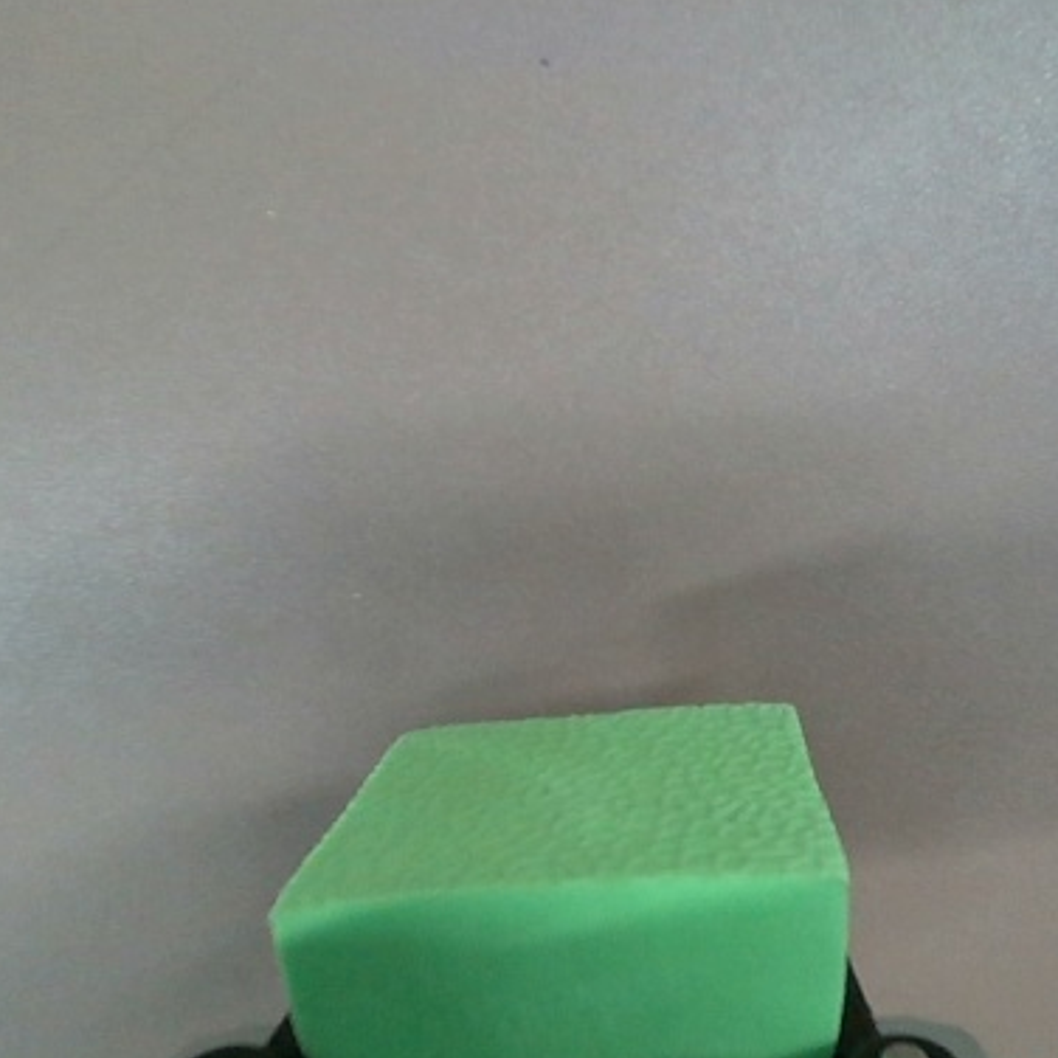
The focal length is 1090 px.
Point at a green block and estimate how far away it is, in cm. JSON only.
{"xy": [564, 938], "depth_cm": 10.8}
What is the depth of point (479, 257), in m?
0.215
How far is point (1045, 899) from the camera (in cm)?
23.2
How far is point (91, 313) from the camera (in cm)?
22.1
